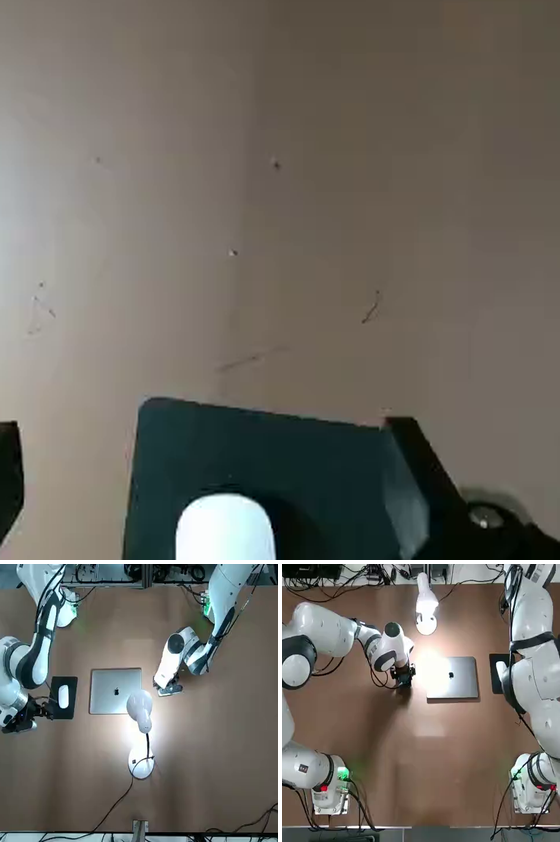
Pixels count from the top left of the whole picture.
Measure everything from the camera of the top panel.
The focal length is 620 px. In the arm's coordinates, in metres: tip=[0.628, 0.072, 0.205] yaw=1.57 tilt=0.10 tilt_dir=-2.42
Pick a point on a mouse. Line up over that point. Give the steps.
Mouse: pixel (228, 529)
Where the gripper would land: (252, 288)
Gap right in the picture ≈ -0.013 m
Gap up in the picture ≈ -0.131 m
Picture right, in the arm's axes = (cos(yaw), sin(yaw)) = (cos(1.57), sin(1.57)) = (0.001, 1.000)
Picture up, in the arm's axes = (-sin(yaw), cos(yaw)) = (-1.000, 0.001)
Move = gap right × picture right + gap up × picture up = -0.013 × (0.001, 1.000) + (-0.131) × (-1.000, 0.001) = (0.131, -0.013) m
Target = tip + move = (0.628, 0.072) + (0.131, -0.013) = (0.759, 0.059) m
Distance to move = √(0.131² + (-0.013)²) = 0.132 m
Lined up already (within 0.02 m)? 0.132 ≥ 0.02, so no
